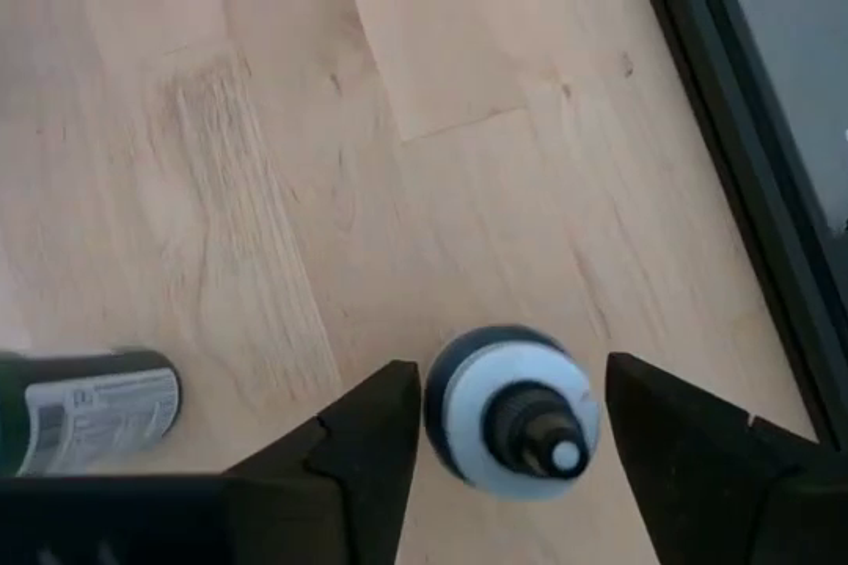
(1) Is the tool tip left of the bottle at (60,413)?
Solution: no
